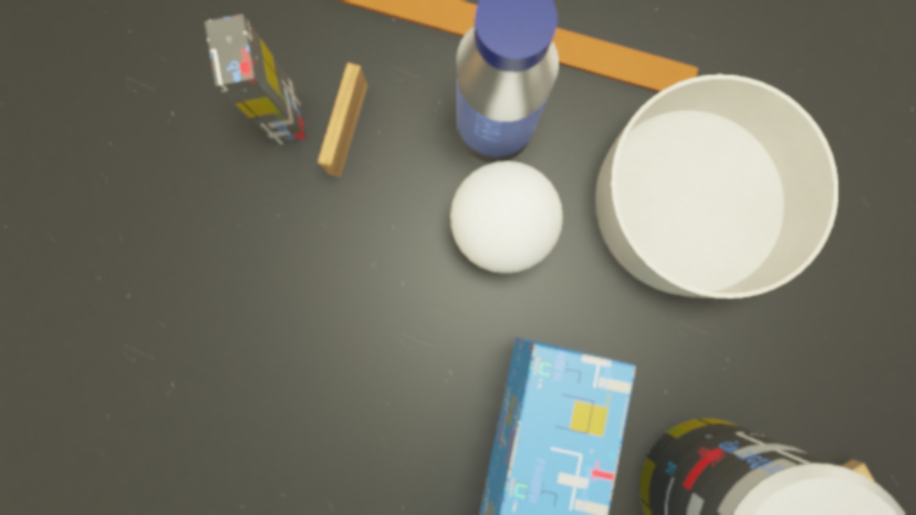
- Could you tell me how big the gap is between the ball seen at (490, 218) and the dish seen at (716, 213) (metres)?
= 0.02
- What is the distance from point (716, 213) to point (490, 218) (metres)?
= 0.14
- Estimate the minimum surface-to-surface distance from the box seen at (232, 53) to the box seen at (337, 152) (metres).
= 0.02
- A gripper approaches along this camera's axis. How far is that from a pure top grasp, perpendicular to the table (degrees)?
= 5
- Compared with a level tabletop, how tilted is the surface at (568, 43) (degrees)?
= 0
